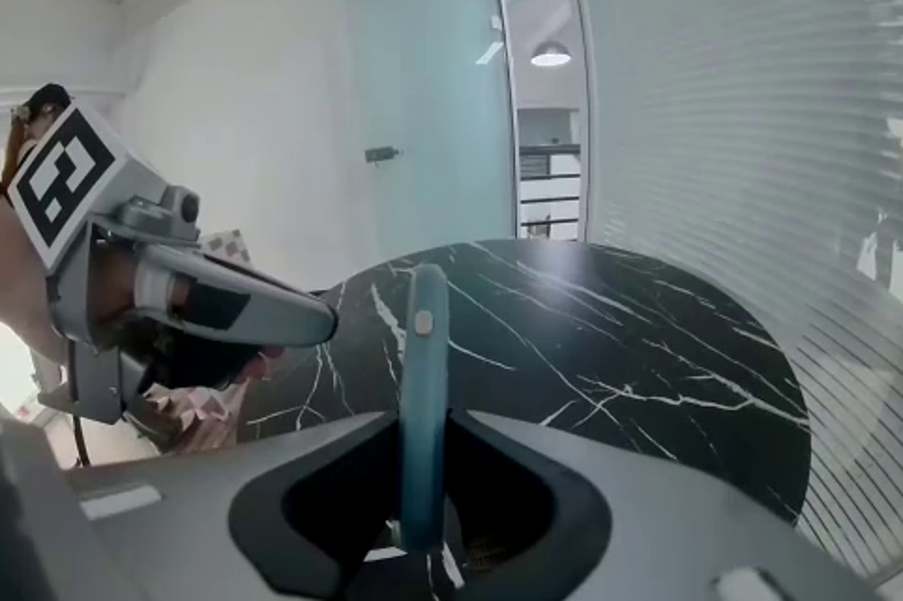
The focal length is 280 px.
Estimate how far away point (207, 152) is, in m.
1.605
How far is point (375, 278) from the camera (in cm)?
64.8
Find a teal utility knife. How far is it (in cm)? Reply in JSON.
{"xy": [422, 381], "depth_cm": 10.1}
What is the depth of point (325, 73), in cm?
147.6
